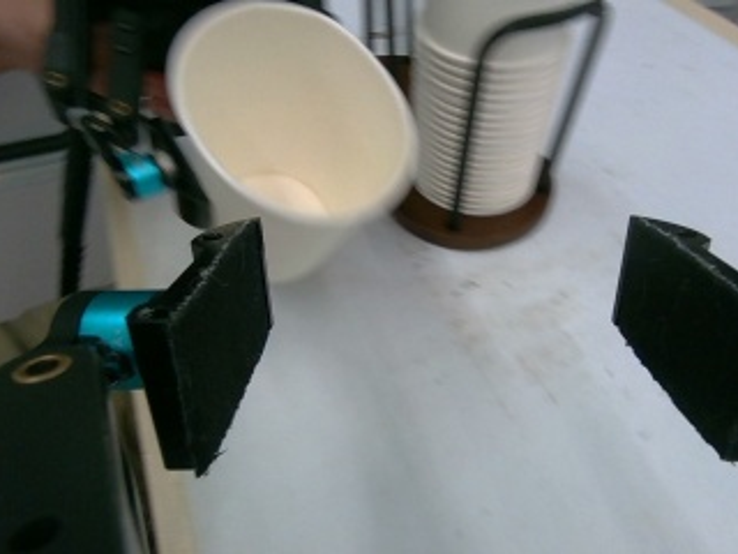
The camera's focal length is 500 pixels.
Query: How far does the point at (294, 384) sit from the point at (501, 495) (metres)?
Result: About 0.106 m
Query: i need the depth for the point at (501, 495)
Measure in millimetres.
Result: About 207 mm
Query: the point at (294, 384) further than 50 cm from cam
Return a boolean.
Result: False
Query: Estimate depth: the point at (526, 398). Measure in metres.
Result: About 0.232 m
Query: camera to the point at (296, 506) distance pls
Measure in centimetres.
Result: About 21.0 cm
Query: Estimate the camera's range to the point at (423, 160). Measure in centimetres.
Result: About 28.4 cm
